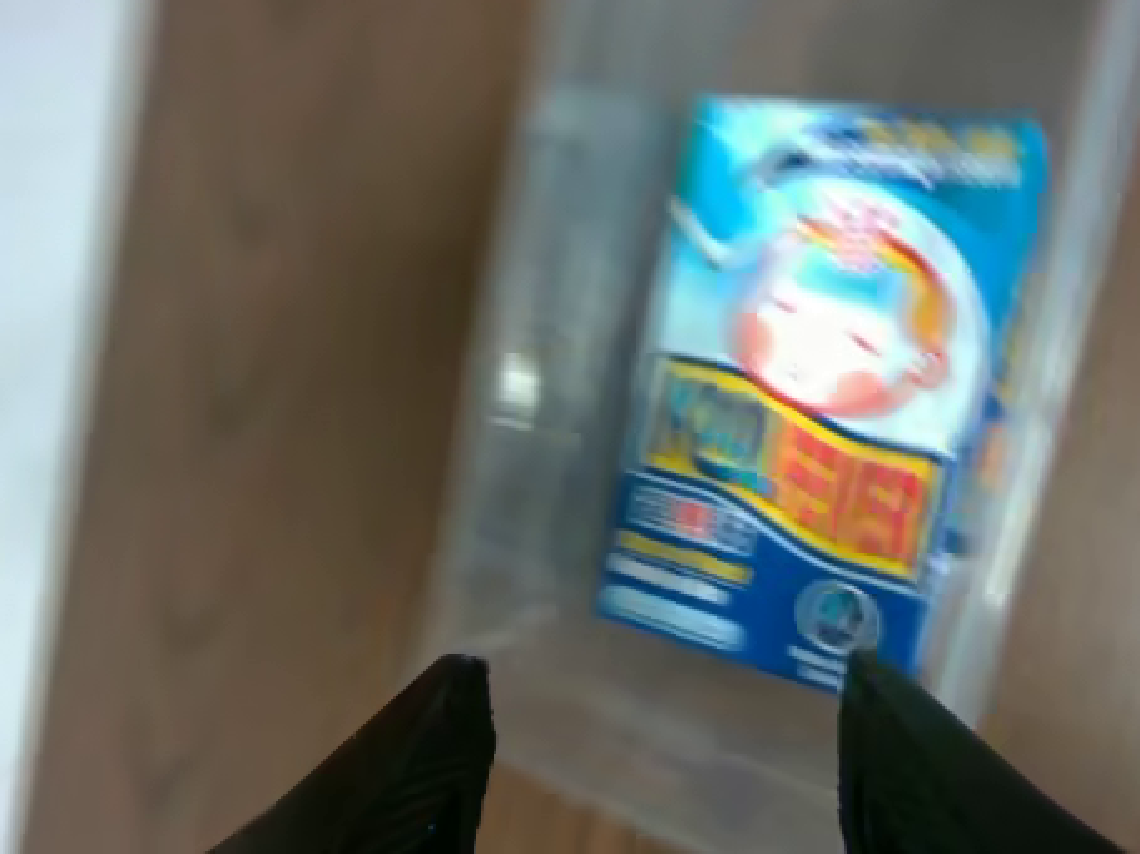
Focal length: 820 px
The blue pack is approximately 10.3 centimetres in width.
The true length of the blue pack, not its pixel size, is 16.9 centimetres.
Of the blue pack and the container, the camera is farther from the container.
